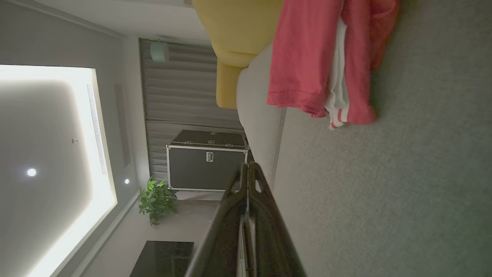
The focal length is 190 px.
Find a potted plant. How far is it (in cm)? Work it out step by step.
Position in the image: (157, 200)
Opposite edges: (145, 188), (168, 214)
Size in pixels = sqrt((168 - 145)^2 + (214 - 188)^2) = 35 px
True size: about 60.3 cm
Distance from the camera = focal length * true size / size in pixels = 190 * 60.3 / 35 = 327.3 cm
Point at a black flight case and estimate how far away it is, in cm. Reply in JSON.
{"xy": [208, 166], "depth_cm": 279.4}
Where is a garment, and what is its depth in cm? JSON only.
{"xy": [311, 57], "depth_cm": 17.5}
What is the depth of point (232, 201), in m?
0.075
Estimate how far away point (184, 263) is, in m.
2.506
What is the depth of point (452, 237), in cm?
9.4
